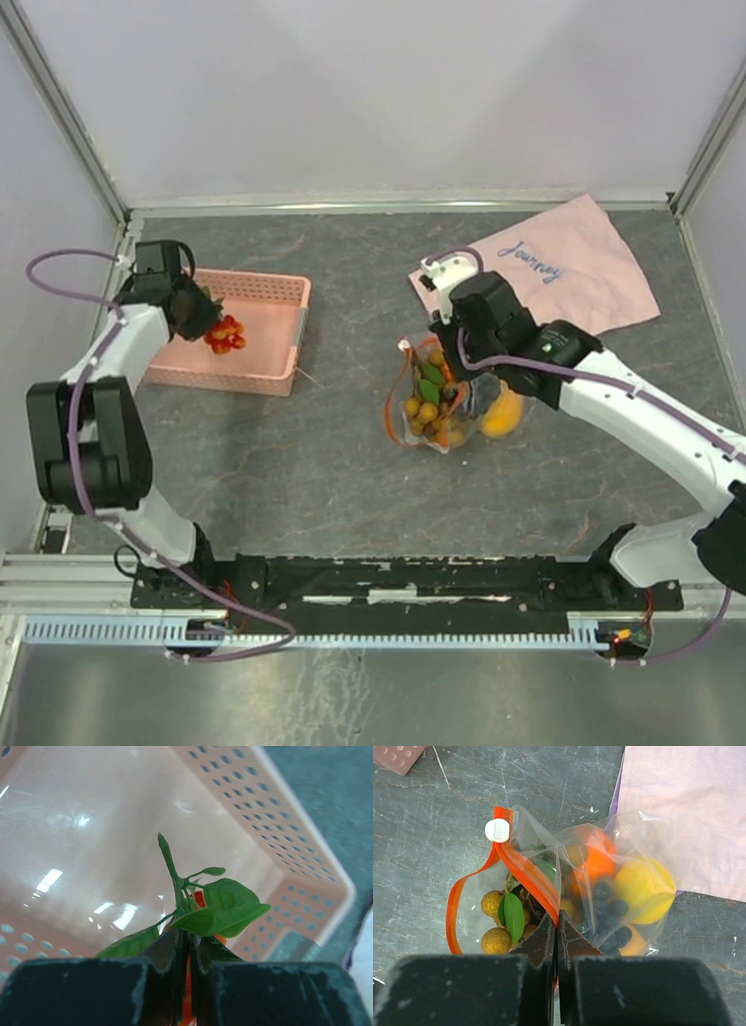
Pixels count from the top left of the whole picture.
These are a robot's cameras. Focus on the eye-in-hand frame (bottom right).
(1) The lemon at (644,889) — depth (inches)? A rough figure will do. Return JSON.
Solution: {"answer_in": 12}
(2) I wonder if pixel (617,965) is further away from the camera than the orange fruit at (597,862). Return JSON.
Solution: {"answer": false}
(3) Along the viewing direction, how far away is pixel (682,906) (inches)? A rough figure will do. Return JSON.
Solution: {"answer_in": 13}
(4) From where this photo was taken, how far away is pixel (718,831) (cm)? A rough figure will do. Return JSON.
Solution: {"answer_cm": 31}
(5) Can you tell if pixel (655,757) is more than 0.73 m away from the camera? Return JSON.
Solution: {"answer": false}
